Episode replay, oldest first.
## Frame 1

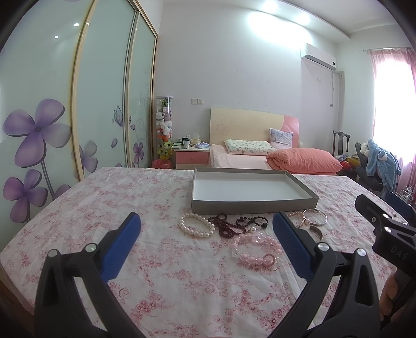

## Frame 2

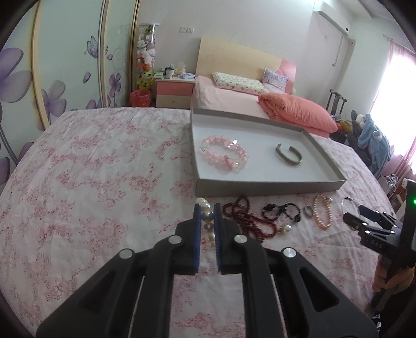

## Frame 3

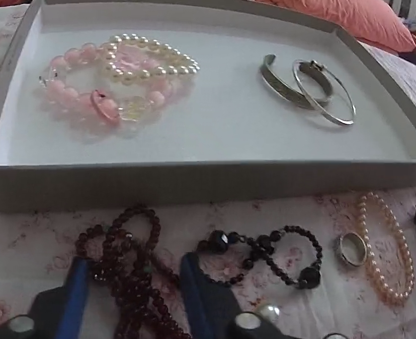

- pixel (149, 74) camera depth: 0.2 meters
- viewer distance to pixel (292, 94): 0.2 meters
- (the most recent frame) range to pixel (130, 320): 0.1 meters
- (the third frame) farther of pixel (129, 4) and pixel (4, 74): pixel (129, 4)
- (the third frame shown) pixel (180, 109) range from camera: 0.2 meters
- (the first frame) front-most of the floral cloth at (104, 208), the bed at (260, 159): the floral cloth
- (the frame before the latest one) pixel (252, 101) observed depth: 1.5 meters
